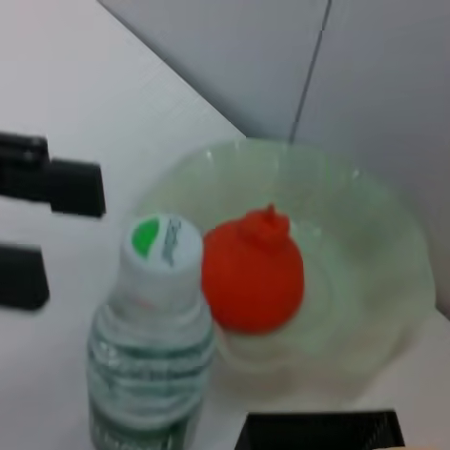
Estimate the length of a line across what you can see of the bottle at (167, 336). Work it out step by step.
Actual size: about 5.4 cm
Endpoints: (89, 336), (213, 336)
Size in the image = 213 - 89 = 124 px
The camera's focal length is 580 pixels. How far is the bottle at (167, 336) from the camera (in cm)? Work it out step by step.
Depth = focal length * actual size / size in the image = 580 * 5.4 / 124 = 25.3 cm
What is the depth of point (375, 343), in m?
0.380
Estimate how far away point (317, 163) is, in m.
0.479
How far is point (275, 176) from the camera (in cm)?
48.5
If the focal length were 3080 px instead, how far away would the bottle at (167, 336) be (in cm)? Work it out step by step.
Depth = focal length * actual size / size in the image = 3080 * 5.4 / 124 = 134.1 cm
